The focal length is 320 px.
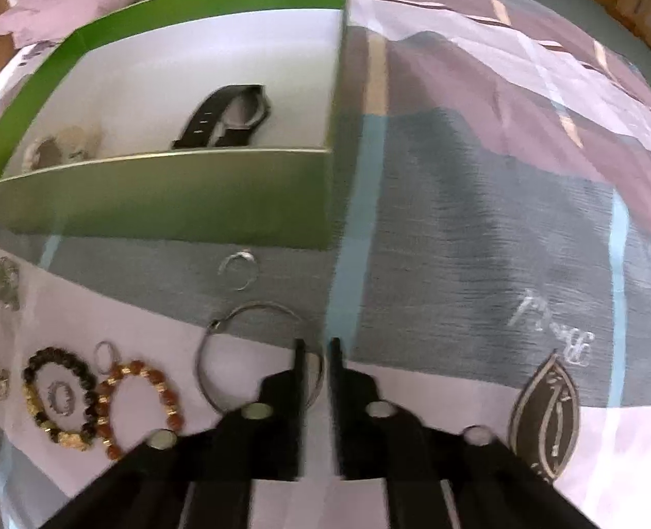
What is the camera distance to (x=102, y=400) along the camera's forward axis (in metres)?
0.127

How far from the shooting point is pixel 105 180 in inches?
4.19

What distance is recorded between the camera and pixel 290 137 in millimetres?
187

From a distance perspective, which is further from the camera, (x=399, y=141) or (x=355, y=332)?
(x=399, y=141)

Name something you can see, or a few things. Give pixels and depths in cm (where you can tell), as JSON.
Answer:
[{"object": "green box", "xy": [170, 195], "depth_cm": 11.8}, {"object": "black watch", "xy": [226, 118]}, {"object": "thin silver bangle", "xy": [220, 387]}, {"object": "reddish-brown bead bracelet", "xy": [138, 408]}, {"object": "small silver ring", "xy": [237, 270]}]

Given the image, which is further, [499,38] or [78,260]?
[499,38]

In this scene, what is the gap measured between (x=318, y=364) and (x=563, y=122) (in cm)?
28.4

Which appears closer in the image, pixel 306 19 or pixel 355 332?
pixel 355 332

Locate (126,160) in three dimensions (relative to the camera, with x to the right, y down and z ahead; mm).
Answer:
(-73, -38, 95)

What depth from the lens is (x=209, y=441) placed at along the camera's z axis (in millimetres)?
68

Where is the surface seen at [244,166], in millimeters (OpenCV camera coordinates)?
(-27, -33, 100)

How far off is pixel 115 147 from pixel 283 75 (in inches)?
5.61

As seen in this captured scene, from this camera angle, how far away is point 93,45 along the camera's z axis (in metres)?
0.200

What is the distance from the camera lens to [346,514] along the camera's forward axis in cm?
11.1

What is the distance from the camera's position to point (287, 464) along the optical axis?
67 millimetres

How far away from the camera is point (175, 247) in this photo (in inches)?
6.36

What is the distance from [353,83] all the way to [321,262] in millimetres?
142

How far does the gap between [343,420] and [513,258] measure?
0.110 m
